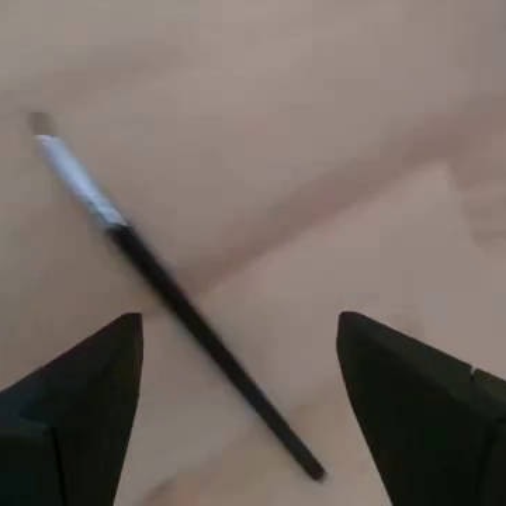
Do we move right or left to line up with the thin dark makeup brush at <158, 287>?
left

